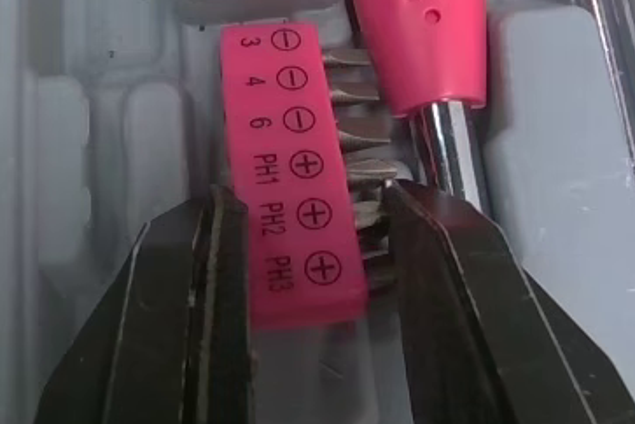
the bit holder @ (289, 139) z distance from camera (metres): 0.10
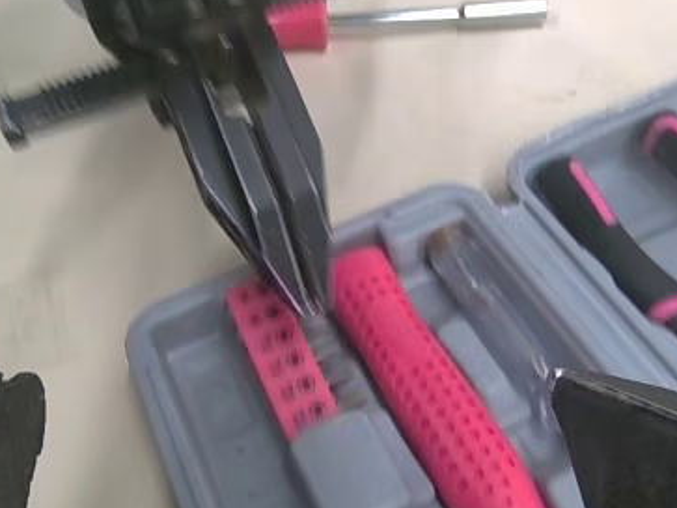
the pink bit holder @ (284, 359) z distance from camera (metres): 0.21
